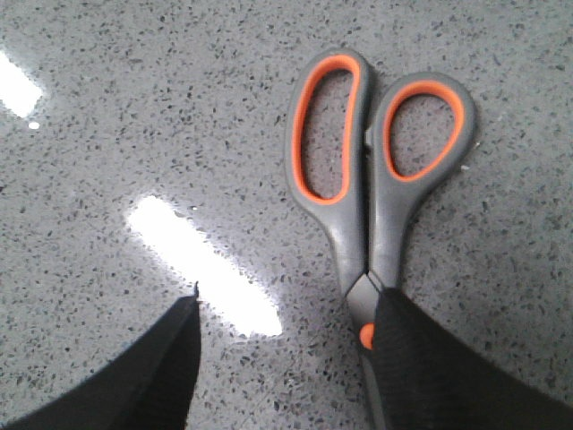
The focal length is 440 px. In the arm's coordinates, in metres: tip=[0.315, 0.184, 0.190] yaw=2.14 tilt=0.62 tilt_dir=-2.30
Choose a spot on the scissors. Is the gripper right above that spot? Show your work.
Scissors: at (364, 219)
Spot straight below the gripper: (324, 318)
Offset right in the picture ≈ 0.020 m
Offset up in the picture ≈ 0.039 m
Picture right, in the arm's axes = (cos(yaw), sin(yaw)) = (cos(2.14), sin(2.14)) = (-0.539, 0.842)
Picture up, in the arm's axes = (-sin(yaw), cos(yaw)) = (-0.842, -0.539)
Move = offset right × picture right + offset up × picture up = 0.020 × (-0.539, 0.842) + 0.039 × (-0.842, -0.539) = (-0.044, -0.004) m
Goal = tip + move = (0.315, 0.184) + (-0.044, -0.004) = (0.271, 0.180) m
Length of the move = √((-0.044)² + (-0.004)²) = 0.044 m
Lined up (within 0.02 m)? 0.044 ≥ 0.02, so no
